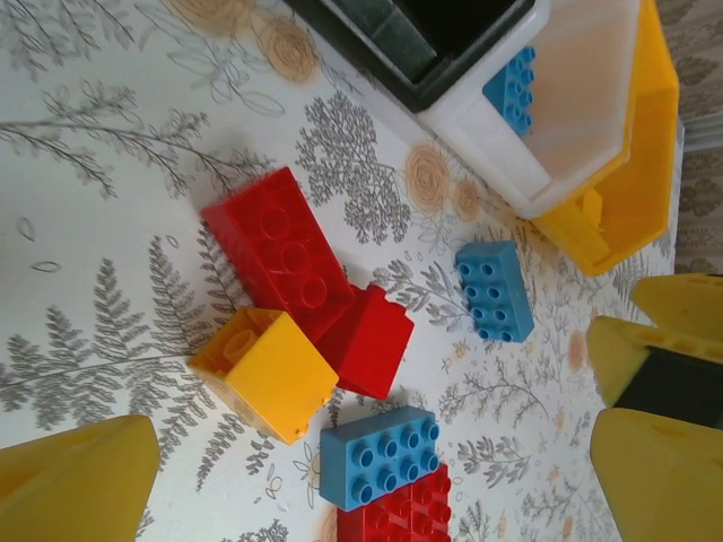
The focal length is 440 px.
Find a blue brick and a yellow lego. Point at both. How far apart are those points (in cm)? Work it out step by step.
Blue brick: at (377, 454), depth ~ 20.5 cm
Yellow lego: at (260, 364), depth ~ 14.9 cm
Gap across the image ~ 6.8 cm
Depth gap = 20.5 - 14.9 = 5.6 cm
Distance = sqrt(gap across the image**2 + depth gap**2) = sqrt(6.8**2 + 5.6**2) = 8.8 cm
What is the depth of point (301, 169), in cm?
19.9
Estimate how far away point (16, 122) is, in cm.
12.9
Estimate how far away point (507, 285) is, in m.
0.264
